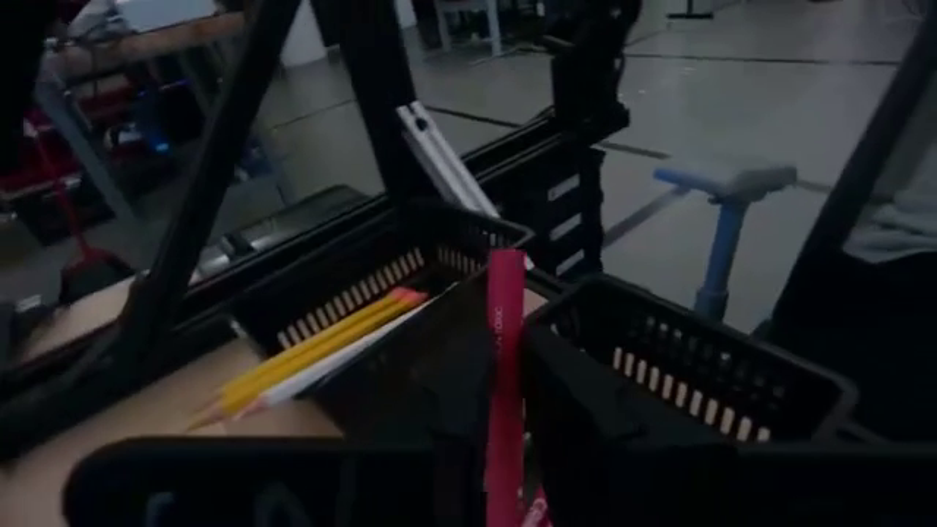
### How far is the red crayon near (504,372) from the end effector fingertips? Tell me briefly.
The gap from the gripper tips to the red crayon near (504,372) is around 1.0 centimeters.

